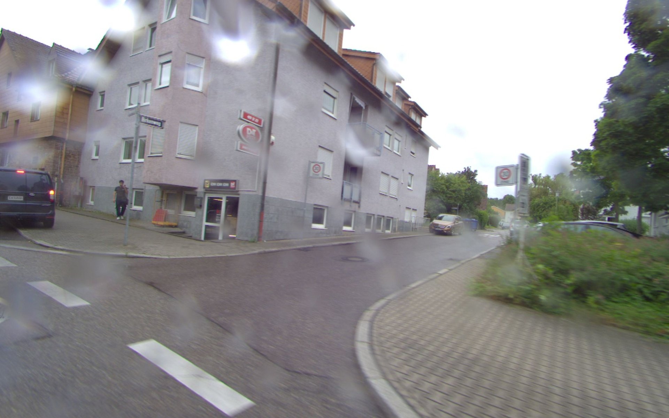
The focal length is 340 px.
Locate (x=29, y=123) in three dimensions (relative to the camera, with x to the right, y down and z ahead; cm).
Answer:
(-1920, -574, 2150)

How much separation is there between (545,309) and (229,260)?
736cm

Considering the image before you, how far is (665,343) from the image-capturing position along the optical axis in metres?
5.14

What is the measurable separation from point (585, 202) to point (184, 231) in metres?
31.4

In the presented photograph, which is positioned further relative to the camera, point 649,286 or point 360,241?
point 360,241

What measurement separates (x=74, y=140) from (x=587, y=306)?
2493 centimetres

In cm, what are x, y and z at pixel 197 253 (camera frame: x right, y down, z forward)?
(-387, 93, 960)

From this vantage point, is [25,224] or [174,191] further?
[174,191]

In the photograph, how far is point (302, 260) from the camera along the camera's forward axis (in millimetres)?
10043

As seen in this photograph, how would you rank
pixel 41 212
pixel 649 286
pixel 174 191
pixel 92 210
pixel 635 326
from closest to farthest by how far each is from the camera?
pixel 635 326, pixel 649 286, pixel 41 212, pixel 174 191, pixel 92 210

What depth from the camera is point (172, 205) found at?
602 inches

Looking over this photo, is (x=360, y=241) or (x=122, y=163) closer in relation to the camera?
(x=360, y=241)

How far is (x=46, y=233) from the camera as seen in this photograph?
1040cm

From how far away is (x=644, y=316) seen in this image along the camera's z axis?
5719mm

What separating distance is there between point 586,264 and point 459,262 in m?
4.86

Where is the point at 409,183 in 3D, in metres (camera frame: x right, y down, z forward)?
(6.29, -2.91, 29.45)

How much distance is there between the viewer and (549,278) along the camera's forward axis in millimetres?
6446

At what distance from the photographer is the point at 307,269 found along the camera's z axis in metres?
8.67

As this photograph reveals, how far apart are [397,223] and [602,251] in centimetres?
1627

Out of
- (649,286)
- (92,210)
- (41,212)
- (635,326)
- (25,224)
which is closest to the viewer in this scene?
(635,326)

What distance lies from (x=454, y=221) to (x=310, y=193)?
1553 cm

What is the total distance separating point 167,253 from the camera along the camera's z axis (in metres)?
9.12

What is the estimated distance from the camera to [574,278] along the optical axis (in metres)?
6.08
